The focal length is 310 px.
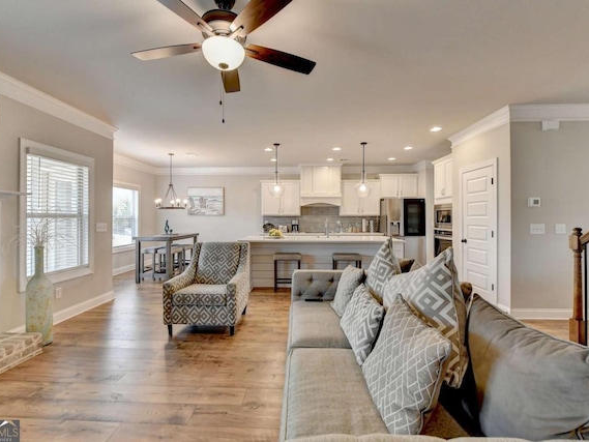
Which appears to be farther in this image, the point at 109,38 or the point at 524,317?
the point at 524,317

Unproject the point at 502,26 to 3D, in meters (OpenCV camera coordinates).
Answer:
(1.41, -1.33, 2.13)

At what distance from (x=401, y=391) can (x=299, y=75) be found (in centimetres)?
258

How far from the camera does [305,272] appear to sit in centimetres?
298

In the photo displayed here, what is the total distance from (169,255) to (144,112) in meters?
2.71

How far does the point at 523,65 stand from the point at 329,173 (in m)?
4.68

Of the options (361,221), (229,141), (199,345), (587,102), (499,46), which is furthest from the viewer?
(361,221)

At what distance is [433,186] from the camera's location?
22.9 feet

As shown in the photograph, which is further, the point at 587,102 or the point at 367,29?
the point at 587,102

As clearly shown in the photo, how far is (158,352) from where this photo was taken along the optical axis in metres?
2.76

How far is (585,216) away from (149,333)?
5.20m

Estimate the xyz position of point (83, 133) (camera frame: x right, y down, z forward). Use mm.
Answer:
(-2753, -1146, 3895)

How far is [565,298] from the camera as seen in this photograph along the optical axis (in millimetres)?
3819

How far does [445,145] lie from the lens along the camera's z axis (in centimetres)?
558

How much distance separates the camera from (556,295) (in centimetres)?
383

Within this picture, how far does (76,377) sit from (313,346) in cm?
190

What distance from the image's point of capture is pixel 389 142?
5.37m

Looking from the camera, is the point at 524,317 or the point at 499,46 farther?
the point at 524,317

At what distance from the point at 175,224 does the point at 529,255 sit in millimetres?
7215

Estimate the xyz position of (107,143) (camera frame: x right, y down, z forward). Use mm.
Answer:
(-2738, -1133, 4376)

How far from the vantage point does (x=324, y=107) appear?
3631mm

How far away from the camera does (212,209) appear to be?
777cm

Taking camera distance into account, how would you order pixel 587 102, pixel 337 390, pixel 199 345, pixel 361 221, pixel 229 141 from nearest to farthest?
1. pixel 337 390
2. pixel 199 345
3. pixel 587 102
4. pixel 229 141
5. pixel 361 221
